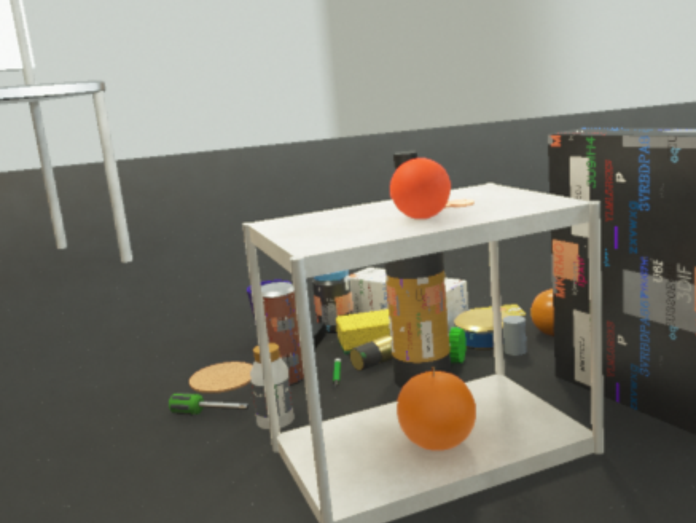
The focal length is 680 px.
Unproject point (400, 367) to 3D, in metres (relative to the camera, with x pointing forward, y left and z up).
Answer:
(0.875, -0.068, -0.136)

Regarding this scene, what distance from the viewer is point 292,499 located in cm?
67.0

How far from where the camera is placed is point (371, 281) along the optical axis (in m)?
1.128

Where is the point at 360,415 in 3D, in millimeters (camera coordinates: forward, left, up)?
(785, -15, -177)

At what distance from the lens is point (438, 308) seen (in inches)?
33.44

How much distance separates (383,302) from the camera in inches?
44.22

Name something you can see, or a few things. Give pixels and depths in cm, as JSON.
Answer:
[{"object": "box", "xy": [663, 270], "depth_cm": 70.0}, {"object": "sponge", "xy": [362, 329], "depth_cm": 100.3}, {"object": "can", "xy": [284, 326], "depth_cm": 89.8}, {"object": "ball", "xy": [421, 188], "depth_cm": 60.3}]

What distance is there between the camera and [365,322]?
101.7 cm

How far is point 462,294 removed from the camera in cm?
107.1

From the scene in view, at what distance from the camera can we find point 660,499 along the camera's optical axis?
616 millimetres

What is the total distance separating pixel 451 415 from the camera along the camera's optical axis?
0.662 meters
